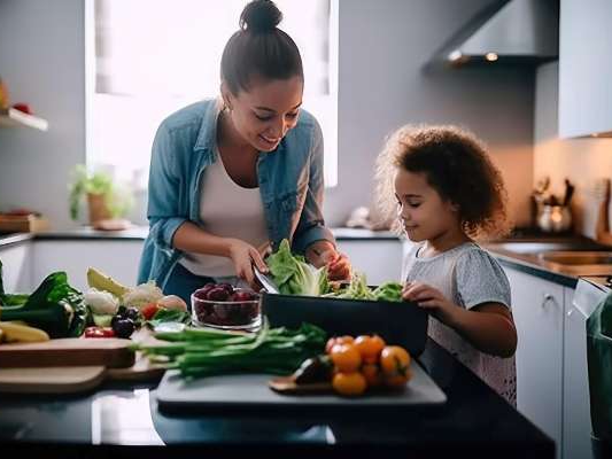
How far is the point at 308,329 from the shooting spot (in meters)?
1.18

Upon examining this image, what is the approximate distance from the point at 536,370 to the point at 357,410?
187 cm

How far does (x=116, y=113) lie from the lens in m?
4.30

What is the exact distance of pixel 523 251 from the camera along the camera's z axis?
3.18 m

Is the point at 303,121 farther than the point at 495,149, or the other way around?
the point at 495,149

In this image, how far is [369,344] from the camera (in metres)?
1.05

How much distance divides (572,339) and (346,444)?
1690 millimetres

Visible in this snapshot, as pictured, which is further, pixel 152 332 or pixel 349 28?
pixel 349 28

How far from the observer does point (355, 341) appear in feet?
3.50

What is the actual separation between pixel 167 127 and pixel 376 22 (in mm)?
2501

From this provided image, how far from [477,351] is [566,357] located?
977mm

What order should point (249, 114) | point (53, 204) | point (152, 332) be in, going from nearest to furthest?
point (152, 332) < point (249, 114) < point (53, 204)

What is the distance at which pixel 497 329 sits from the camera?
1.46 m

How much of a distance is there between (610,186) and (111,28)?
2.59 meters

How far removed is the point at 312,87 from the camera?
4306 mm

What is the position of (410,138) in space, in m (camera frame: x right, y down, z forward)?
(0.23, -0.20, 1.81)

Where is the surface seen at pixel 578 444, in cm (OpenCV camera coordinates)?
(79, 62, 238)

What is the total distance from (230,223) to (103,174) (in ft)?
6.86

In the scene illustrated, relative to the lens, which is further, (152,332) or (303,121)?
(303,121)

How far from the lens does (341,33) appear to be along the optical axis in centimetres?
429

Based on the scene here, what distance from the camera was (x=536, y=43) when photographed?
3.49 meters

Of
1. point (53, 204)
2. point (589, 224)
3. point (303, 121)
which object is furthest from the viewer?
point (53, 204)

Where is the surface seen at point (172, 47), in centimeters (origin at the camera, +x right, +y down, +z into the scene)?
(-70, -96, 427)
